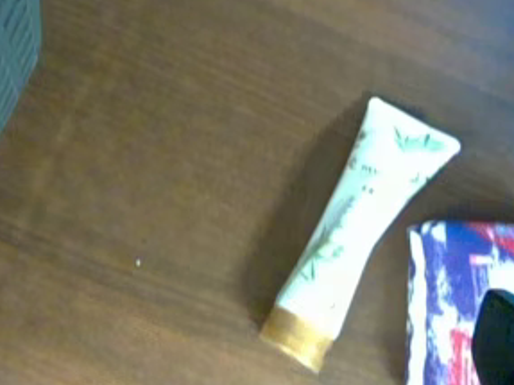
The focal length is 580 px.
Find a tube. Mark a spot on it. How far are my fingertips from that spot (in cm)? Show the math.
Where the fingertips would meet: at (186, 328), depth ≈ 9.5 cm
Tube: at (402, 149), depth ≈ 45.5 cm
Forward = object depth - fingertip depth = 45.5 - 9.5 = 36.0 cm
Right of the fingertips ≈ 16.5 cm
Down from the fingertips ≈ -1.2 cm
Straight-line distance = sqrt(forward^2 + right^2 + down^2) = sqrt(36.0^2 + 16.5^2 + (-1.2)^2) = 39.6 cm
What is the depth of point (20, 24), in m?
0.356
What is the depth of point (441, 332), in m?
0.408
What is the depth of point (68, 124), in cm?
46.4
